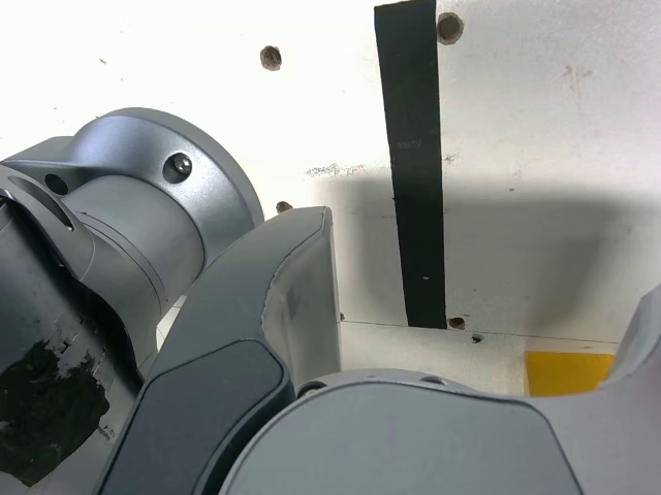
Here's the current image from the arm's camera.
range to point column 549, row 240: 16.5 centimeters.
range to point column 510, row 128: 14.4 centimeters.
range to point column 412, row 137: 15.5 centimeters.
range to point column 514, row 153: 14.8 centimeters.
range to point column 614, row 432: 5.3 centimeters.
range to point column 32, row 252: 11.4 centimeters.
